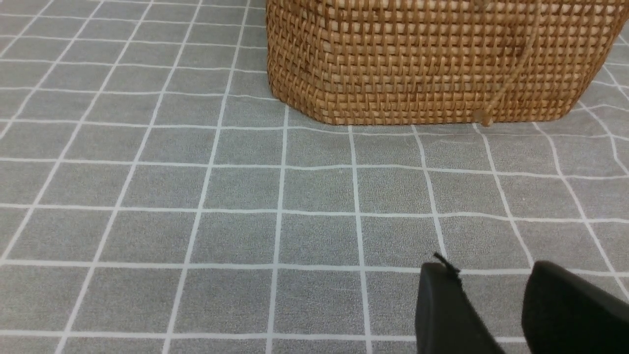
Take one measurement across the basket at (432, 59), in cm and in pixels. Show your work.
True span ≈ 23.1 cm
Edges: (267, 62), (603, 62)
Span in pixels = 603 − 267 = 336 px
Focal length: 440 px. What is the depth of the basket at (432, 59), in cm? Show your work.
Distance = focal length × true span ÷ span in pixels = 440 × 23.1 ÷ 336 = 30.2 cm
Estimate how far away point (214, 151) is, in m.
0.29
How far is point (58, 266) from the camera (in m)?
0.22
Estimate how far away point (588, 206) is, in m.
0.27
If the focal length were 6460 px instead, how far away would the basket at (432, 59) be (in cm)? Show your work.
Distance = focal length × true span ÷ span in pixels = 6460 × 23.1 ÷ 336 = 444.1 cm
